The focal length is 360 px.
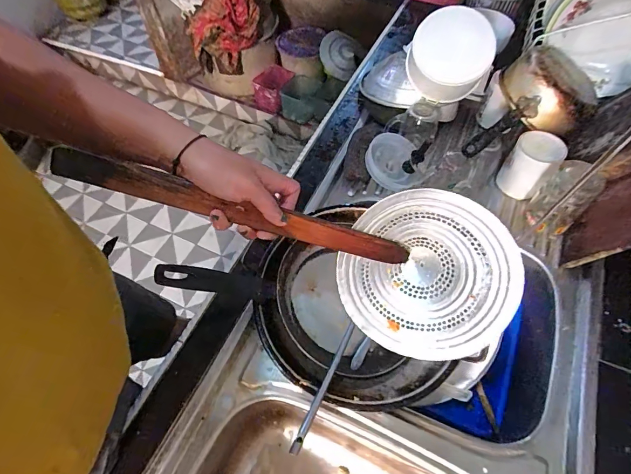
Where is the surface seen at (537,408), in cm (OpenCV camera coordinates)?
(33.7, 26.0, 54.8)

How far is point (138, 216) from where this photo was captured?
160.8 cm

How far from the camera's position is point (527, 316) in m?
0.596

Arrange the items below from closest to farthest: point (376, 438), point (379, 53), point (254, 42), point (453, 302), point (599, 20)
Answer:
point (453, 302), point (376, 438), point (599, 20), point (379, 53), point (254, 42)

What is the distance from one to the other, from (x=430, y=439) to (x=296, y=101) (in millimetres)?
1642

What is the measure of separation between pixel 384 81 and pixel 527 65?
26.4 centimetres

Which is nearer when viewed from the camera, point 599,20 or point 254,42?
point 599,20

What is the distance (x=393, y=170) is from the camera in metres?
0.710

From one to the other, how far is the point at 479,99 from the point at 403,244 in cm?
55.7

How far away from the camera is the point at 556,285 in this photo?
0.587 meters

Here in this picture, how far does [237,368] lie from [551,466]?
42.8 centimetres

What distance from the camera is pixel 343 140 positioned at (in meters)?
0.774

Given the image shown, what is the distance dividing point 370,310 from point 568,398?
31.3cm

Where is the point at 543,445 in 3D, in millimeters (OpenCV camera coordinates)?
(299, 273, 473)

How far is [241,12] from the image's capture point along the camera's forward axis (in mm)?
1673

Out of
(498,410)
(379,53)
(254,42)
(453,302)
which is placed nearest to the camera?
(453,302)

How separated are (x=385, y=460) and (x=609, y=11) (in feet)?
2.885

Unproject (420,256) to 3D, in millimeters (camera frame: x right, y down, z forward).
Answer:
(133, 25, 458)

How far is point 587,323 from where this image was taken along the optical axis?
55.4 centimetres

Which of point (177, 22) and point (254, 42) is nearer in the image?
point (254, 42)

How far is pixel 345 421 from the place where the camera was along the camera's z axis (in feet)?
1.633

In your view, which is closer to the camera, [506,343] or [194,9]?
[506,343]

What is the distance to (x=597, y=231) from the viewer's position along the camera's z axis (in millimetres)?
575
